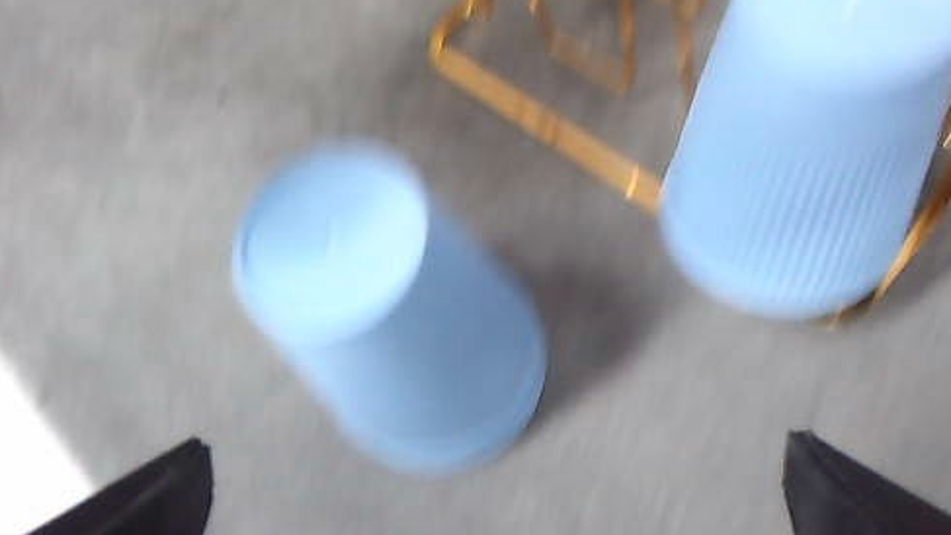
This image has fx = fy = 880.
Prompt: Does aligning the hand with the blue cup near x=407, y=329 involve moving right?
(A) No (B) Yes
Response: (A) No

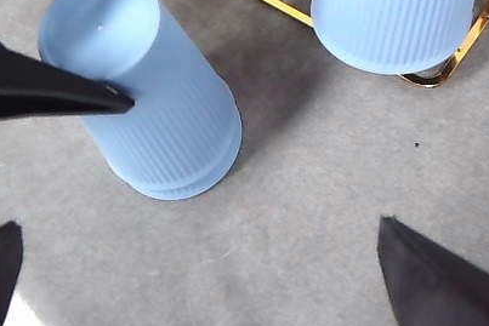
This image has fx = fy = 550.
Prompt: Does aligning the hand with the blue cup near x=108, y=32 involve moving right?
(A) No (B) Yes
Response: (A) No

